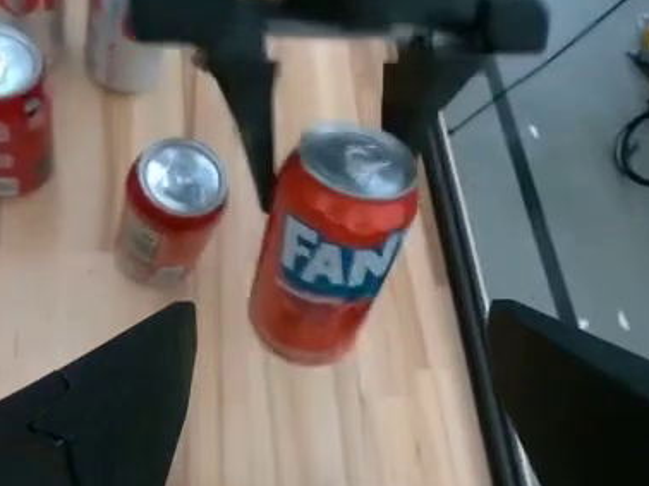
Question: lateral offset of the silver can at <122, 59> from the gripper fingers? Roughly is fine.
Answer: 15 cm to the left to line up with the silver can at <122, 59>.

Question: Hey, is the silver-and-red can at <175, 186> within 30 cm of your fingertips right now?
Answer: yes

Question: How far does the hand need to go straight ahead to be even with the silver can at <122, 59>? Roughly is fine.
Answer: Estimated 37 cm.

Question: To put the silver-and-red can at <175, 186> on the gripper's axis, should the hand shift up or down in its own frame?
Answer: In gripper coordinates, pointing straight at the silver-and-red can at <175, 186> requires the gripper to move down.

